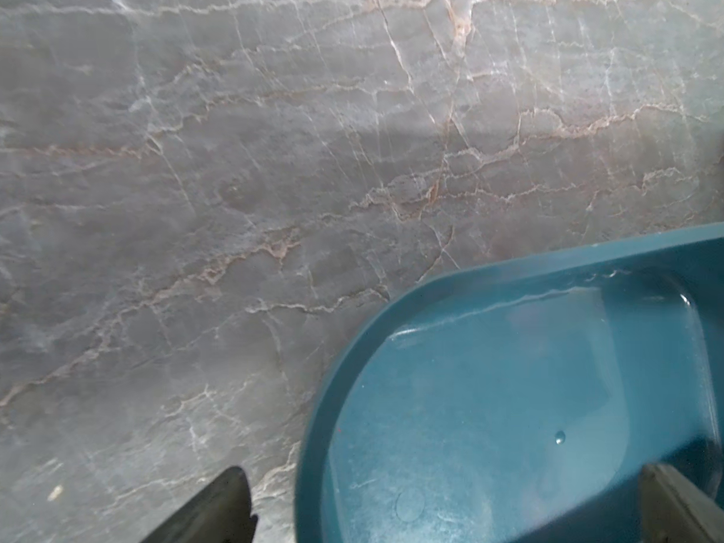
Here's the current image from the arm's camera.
Query: Estimate depth: the spot at (x=116, y=173).
(A) 14.9 cm
(B) 4.2 cm
(C) 7.9 cm
(D) 27.9 cm
Result: A
Query: does the spot at (x=339, y=316) sit further than 8 cm away from the lens
(A) Yes
(B) No
Result: A
Query: Give me the direct distance from the spot at (x=142, y=168) to the spot at (x=209, y=416).
(A) 5.0 cm
(B) 13.4 cm
(C) 8.2 cm
Result: C
Query: I'd like the distance from the camera to the spot at (x=493, y=463).
(A) 27.7 cm
(B) 16.6 cm
(C) 6.0 cm
(D) 9.9 cm
Result: B
Query: Could you estimate how far the spot at (x=209, y=416) is from the camera?
(A) 14.8 cm
(B) 4.1 cm
(C) 7.8 cm
Result: A
Query: Find the distance between the spot at (x=53, y=182) and the camera.
(A) 8.1 cm
(B) 4.5 cm
(C) 14.5 cm
Result: C
